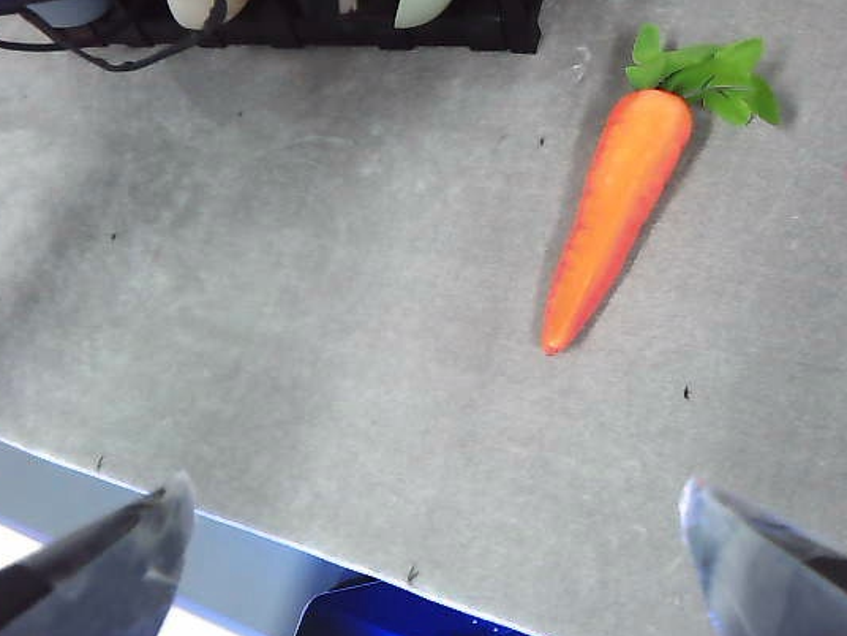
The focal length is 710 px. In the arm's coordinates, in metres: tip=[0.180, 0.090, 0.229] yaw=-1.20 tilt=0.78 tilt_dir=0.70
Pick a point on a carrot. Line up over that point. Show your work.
Carrot: at (617, 206)
Going straight down, the gripper lands at: (584, 579)
Error right in the image ~ 0.032 m
Error up in the image ~ 0.172 m
Image right, in the arm's axes = (cos(yaw), sin(yaw)) = (cos(-1.20), sin(-1.20)) = (0.362, -0.932)
Image up, in the arm's axes = (-sin(yaw), cos(yaw)) = (0.932, 0.362)
Move = error right * image right + error up * image up = 0.032 * (0.362, -0.932) + 0.172 * (0.932, 0.362) = (0.172, 0.032) m
Goal = tip + move = (0.180, 0.090) + (0.172, 0.032) = (0.352, 0.122) m
Length of the move = sqrt(0.172**2 + 0.032**2) = 0.175 m
Lined up to begin with (within 0.02 m)? 0.175 >= 0.02, so no
